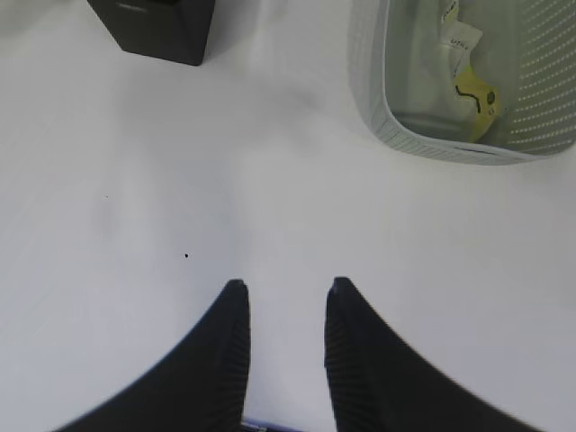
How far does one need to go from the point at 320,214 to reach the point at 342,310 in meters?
0.291

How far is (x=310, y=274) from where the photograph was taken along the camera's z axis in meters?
0.381

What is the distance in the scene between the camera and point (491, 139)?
393 mm

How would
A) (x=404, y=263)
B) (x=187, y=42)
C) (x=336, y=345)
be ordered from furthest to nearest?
(x=404, y=263) > (x=187, y=42) > (x=336, y=345)

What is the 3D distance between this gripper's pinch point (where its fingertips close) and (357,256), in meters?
0.271

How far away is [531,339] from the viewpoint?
380mm

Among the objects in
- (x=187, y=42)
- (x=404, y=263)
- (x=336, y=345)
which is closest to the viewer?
(x=336, y=345)

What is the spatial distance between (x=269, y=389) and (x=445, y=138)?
26.5 cm

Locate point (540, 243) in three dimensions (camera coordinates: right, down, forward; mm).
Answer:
(220, 39, 390)

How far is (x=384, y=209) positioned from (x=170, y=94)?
21.7cm

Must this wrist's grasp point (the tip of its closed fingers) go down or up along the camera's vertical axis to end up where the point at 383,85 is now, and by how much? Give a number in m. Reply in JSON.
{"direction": "up", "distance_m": 0.106}

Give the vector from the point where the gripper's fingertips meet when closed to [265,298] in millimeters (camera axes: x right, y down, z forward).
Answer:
(-19, 60, 257)

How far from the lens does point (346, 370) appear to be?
92 mm

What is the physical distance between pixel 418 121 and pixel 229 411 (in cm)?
35.5

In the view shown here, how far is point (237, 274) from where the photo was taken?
0.379 m

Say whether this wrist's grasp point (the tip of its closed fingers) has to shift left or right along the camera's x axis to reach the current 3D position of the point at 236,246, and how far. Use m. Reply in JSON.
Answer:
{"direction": "left", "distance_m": 0.045}

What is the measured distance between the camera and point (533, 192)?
0.395 meters

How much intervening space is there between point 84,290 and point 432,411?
36.8 cm

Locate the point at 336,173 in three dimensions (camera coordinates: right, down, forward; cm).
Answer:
(4.2, -2.3, 39.3)

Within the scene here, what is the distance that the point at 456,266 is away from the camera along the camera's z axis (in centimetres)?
38.6

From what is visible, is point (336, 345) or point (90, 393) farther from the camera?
point (90, 393)

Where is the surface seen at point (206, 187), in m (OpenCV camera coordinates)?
(-0.073, -0.010, 0.388)

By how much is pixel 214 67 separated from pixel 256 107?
5.3 cm

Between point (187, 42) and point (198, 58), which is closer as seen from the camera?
point (187, 42)

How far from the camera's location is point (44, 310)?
0.371 metres

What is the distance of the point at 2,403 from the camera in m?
0.361
